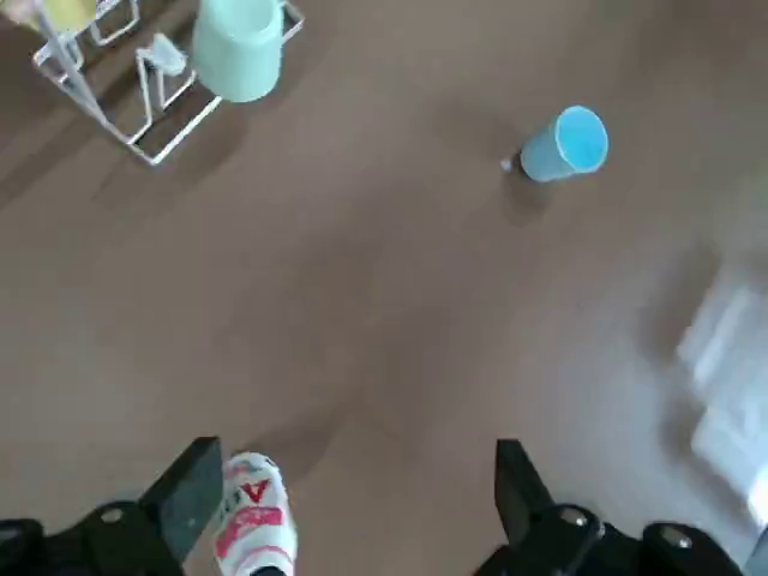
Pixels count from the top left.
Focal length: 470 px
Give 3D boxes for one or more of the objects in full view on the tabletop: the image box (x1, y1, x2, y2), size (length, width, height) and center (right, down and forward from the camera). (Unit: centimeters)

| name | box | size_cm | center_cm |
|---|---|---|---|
| light blue cup | [521, 106, 608, 182] | [8.0, 7.8, 7.9] | [21.9, -17.4, 57.9] |

